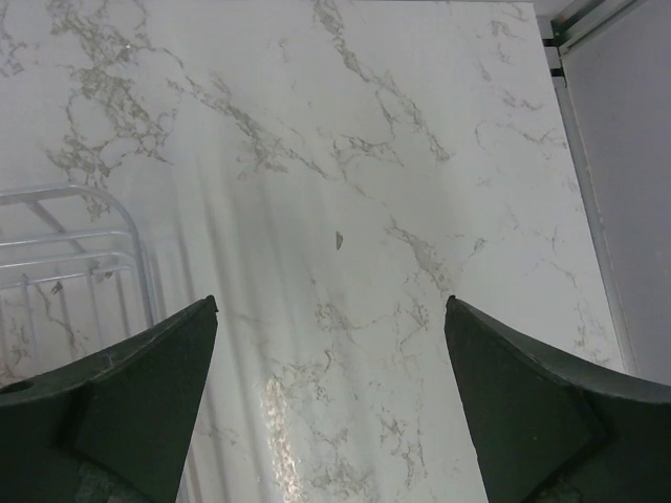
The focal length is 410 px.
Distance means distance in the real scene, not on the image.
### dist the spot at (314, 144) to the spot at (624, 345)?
33.0 centimetres or so.

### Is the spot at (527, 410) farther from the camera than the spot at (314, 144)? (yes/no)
No.

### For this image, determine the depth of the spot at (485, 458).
Maybe 11.0 centimetres.

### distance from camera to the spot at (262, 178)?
Roughly 27.0 centimetres from the viewpoint.

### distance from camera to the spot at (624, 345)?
Approximately 36.8 centimetres.

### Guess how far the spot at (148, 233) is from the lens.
About 24.6 centimetres.

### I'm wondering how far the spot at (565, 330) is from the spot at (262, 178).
They're about 26.3 centimetres apart.

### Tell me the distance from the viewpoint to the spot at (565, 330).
I'd estimate 32.5 centimetres.

